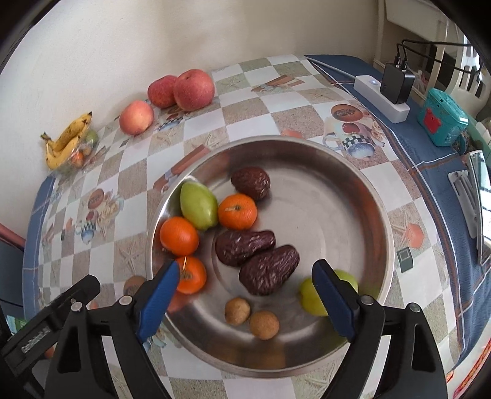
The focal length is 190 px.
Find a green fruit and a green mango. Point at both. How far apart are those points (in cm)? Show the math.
Green fruit: at (313, 302), depth ≈ 12.2 cm
Green mango: at (198, 206), depth ≈ 17.3 cm
Offset in the image plane ≈ 12.0 cm
Depth offset = 17.3 - 12.2 = 5.1 cm
Distance = sqrt(offset in the image plane^2 + depth offset^2) = sqrt(12.0^2 + 5.1^2) = 13.0 cm
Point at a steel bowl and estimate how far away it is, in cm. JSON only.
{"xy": [353, 196], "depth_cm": 16.4}
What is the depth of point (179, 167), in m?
0.240
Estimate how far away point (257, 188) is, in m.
0.179
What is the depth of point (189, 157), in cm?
24.0
